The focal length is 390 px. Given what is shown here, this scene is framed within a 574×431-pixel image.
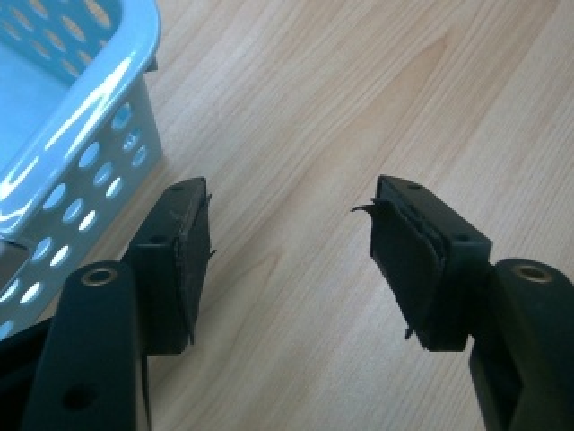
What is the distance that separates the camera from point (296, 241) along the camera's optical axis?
0.17m

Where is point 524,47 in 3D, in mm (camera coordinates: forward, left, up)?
(211, -125, 89)

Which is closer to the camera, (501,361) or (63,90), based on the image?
(501,361)

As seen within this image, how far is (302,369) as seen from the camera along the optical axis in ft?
0.50

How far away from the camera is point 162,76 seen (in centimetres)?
17.8

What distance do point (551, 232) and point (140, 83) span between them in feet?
0.61

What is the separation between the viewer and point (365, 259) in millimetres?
169

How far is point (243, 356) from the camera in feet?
0.50

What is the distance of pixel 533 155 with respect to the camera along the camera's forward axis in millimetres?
194

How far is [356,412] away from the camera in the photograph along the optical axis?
15.2cm

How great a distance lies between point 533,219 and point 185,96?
170 millimetres

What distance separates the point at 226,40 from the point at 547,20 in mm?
175

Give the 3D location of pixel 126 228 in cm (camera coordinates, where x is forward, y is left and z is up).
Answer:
(15.7, 6.6, -0.6)

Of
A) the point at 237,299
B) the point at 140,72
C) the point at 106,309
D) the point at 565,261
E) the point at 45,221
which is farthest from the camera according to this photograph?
the point at 565,261

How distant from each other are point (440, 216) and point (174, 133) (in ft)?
0.41

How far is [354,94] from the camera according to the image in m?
0.19

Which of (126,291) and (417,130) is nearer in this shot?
(126,291)

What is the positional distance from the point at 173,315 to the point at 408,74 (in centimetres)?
17.1

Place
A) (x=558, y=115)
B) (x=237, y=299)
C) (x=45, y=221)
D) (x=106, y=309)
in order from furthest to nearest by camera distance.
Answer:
(x=558, y=115), (x=237, y=299), (x=45, y=221), (x=106, y=309)

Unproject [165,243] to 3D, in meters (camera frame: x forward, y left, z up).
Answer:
(0.075, 0.024, -0.005)

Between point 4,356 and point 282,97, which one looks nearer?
point 4,356

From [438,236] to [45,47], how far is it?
0.509ft

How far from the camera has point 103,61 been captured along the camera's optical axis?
3.33 inches
